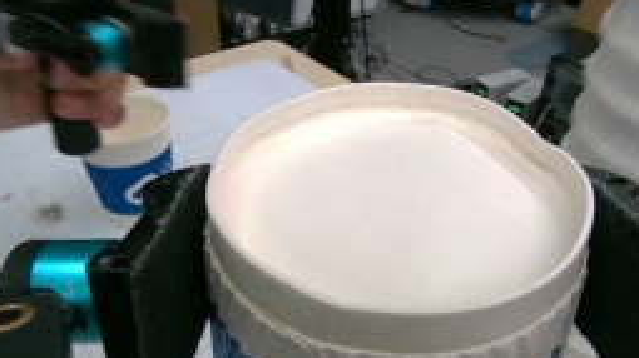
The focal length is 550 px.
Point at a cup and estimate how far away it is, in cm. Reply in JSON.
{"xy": [402, 206], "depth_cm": 8.7}
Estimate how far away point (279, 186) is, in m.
0.090
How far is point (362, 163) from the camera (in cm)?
9.5
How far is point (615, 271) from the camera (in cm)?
8.8
